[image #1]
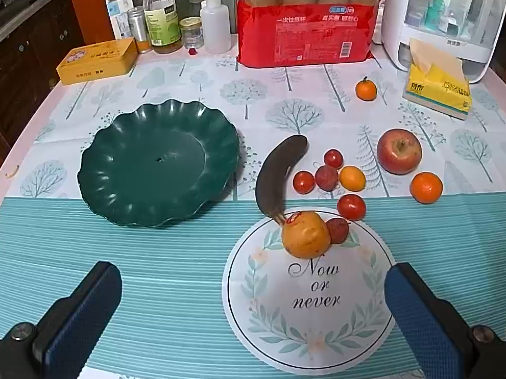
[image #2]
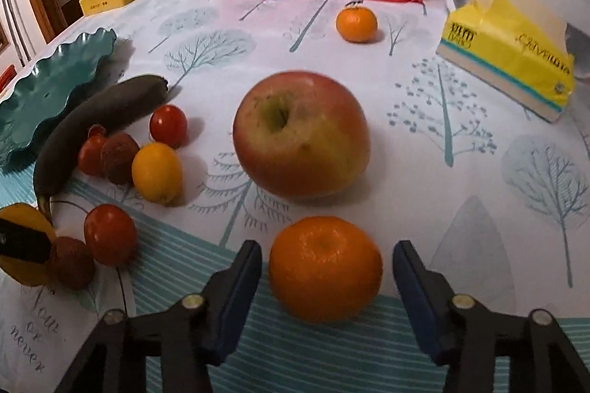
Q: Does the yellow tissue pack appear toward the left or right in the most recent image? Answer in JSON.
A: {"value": "right"}
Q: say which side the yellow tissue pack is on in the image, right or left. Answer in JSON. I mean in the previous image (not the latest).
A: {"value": "right"}
